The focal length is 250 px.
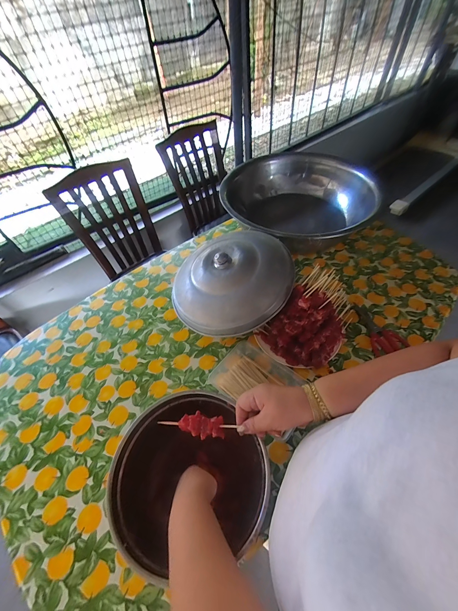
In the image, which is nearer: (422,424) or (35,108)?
(422,424)

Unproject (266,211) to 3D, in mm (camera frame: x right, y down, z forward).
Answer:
(176, -445, 1188)

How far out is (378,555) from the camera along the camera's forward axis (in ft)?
0.499

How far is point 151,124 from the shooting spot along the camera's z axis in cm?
133.2

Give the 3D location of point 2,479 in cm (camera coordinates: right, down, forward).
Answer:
(-51.5, 39.7, 57.1)

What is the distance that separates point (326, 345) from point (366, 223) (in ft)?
1.628

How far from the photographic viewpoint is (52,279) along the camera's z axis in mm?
1310

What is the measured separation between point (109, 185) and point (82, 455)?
3.829 ft

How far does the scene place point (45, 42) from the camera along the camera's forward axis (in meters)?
0.933

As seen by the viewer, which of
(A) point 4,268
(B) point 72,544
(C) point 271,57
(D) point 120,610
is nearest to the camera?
(D) point 120,610

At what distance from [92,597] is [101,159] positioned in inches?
62.47

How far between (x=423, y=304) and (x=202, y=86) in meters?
1.528

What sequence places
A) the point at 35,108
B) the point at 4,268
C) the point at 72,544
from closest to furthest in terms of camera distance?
the point at 72,544 → the point at 35,108 → the point at 4,268

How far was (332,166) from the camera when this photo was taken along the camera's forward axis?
1.152m

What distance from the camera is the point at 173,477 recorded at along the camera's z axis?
0.530 meters

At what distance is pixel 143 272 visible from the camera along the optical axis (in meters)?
0.962

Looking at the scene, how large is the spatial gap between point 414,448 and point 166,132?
1666mm

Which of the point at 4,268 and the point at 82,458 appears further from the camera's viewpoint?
the point at 4,268

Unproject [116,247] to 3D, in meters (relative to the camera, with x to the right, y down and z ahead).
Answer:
(-0.611, -0.315, 1.363)

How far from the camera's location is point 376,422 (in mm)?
226

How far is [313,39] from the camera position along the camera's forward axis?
1.843m

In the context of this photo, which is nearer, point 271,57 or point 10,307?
point 10,307

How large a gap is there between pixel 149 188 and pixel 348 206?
1148 millimetres
